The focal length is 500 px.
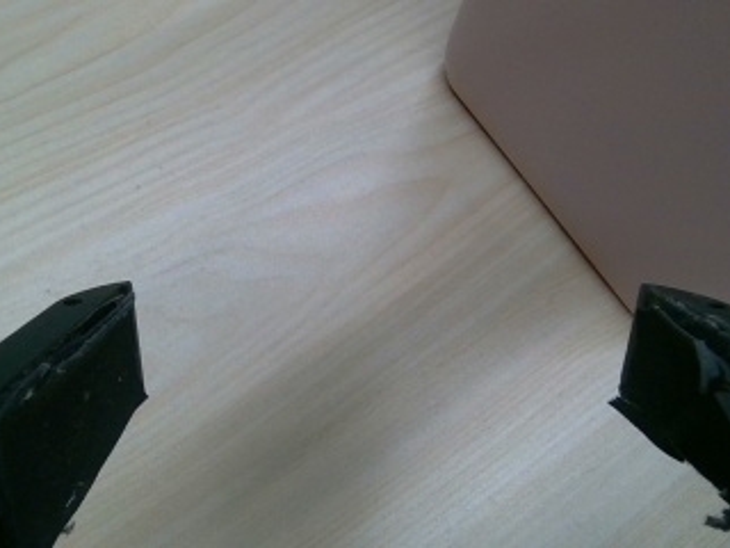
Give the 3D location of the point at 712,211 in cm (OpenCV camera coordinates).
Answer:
(9.2, -1.7, 13.6)

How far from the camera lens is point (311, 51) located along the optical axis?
0.204 m

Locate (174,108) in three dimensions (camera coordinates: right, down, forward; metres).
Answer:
(-0.074, -0.064, 0.187)

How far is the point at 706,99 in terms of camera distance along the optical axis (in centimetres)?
12.3

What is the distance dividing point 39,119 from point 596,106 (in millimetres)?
193

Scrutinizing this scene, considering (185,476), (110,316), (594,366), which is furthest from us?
(594,366)

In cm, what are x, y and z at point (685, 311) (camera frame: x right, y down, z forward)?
(4.9, 0.6, 7.9)

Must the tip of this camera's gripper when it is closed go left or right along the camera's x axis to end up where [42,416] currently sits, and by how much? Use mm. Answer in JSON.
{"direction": "left", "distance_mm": 44}

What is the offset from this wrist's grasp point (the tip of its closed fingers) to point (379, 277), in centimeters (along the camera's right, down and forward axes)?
(0.2, -0.6, 6.5)

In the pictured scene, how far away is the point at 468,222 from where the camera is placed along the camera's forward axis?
0.191 meters

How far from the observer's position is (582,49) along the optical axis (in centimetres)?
14.3

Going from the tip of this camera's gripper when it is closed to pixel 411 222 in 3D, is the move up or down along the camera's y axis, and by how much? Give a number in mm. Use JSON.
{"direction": "up", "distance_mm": 27}

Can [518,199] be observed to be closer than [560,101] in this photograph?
No

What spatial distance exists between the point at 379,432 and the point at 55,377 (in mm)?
117

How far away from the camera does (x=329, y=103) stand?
198 mm

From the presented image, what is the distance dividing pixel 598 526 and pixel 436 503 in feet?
0.178

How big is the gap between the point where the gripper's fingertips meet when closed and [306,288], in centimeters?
6.5

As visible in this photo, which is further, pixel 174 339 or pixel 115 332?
pixel 174 339

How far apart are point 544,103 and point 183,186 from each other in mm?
128

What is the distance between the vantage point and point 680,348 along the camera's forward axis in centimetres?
7.8

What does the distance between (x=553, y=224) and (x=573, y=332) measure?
0.137 ft

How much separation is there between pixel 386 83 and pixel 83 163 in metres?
0.122

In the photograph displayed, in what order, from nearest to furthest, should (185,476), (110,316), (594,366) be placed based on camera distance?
(110,316)
(185,476)
(594,366)

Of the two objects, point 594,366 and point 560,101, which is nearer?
point 560,101

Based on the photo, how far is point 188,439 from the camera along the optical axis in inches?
6.08

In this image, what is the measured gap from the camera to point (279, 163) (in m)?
0.187

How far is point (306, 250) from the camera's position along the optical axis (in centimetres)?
17.8
